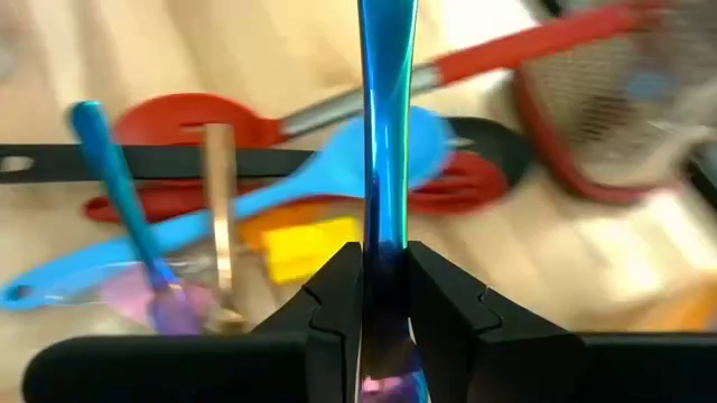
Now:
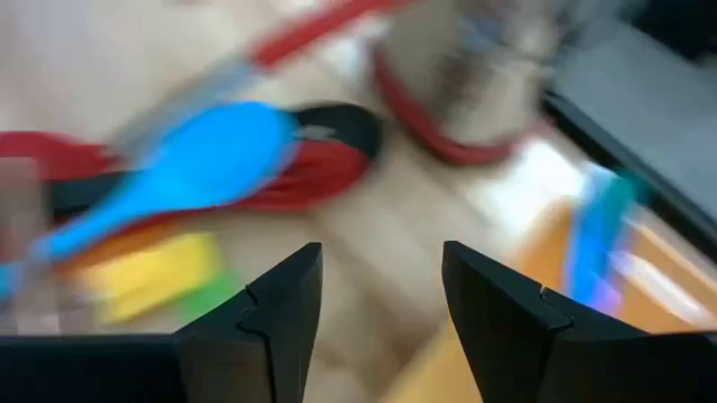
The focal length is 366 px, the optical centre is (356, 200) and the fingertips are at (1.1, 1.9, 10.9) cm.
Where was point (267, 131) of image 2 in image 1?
[431, 137]
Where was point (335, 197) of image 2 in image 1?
[467, 207]
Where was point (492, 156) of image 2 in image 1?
[622, 199]
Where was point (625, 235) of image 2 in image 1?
out of view
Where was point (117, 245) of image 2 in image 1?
[280, 216]
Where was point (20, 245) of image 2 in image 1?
[219, 198]
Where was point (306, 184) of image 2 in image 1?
[450, 189]
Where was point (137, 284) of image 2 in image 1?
[300, 254]
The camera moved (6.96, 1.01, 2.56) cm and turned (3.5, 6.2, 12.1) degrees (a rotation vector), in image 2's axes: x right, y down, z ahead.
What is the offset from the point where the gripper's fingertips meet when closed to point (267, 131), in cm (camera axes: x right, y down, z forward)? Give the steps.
In image 1: (431, 137)
Lens distortion: small
Without the rotation = (431, 137) rotated by (-3.5, -6.2, -12.1) degrees = (378, 151)
Shift in x = 378 - 267 = 111 px
Pixels from centre = 378 - 356 = 22 px
Depth = (focal length * move right - pixels from centre * move ahead) / shift = (366 * 6.96 - 22 * 2.56) / 111 = (2547.36 - 56.32) / 111 = 2491.04 / 111 = 22.4 cm
Right of the camera = (x - centre x) * depth / focal length = (267 - 356) * 22.4 / 366 = -5.4 cm
Down from the camera = (y - centre y) * depth / focal length = (131 - 200) * 22.4 / 366 = -4.2 cm
Offset = (right, down, depth) - fingertips = (-5.4, -4.2, 22.4) - (1.1, 1.9, 10.9) = (-6.5, -6.1, 11.5) cm
Between the fingers? no
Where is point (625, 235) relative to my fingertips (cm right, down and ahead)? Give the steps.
In image 1: out of view, so can't triangulate
Depth ≈ 19.4 cm
Right of the camera ≈ 14.5 cm
Down from the camera ≈ 1.9 cm
Offset = (right, down, depth) - fingertips = (14.5, 1.9, 19.4) - (1.1, 1.9, 10.9) = (13.4, 0.0, 8.5) cm
Between the fingers? no
